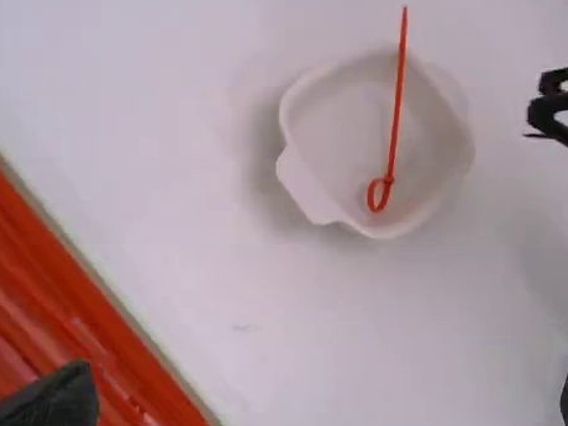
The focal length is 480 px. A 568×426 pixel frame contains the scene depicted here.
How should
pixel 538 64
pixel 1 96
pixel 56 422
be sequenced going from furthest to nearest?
1. pixel 538 64
2. pixel 1 96
3. pixel 56 422

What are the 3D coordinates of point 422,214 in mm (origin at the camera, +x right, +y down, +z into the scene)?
(112, 1, 381)

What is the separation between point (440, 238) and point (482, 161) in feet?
0.403

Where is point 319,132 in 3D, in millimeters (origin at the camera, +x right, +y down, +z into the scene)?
(30, -68, 407)

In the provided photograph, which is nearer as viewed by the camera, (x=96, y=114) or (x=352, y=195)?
(x=96, y=114)

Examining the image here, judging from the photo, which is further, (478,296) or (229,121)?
(478,296)

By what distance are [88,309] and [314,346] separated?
15.0 cm

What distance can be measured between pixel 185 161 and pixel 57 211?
89 mm

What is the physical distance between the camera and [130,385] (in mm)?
278

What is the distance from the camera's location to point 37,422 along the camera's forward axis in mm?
80

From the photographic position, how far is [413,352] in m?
0.377

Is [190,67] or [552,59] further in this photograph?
[552,59]

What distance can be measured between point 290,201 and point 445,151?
6.81 inches

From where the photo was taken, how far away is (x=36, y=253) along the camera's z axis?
279 mm

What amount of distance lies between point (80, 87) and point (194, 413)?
223 millimetres

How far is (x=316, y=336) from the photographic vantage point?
13.63 inches

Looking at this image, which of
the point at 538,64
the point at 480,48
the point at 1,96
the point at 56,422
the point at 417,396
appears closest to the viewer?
the point at 56,422

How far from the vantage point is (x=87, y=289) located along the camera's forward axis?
11.25 inches

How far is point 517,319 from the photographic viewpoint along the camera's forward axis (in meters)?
0.440

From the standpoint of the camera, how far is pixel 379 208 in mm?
407

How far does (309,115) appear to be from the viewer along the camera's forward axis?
0.407m

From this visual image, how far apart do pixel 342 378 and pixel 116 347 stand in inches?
6.13

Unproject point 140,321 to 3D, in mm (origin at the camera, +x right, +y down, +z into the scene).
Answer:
(-86, 65, 300)
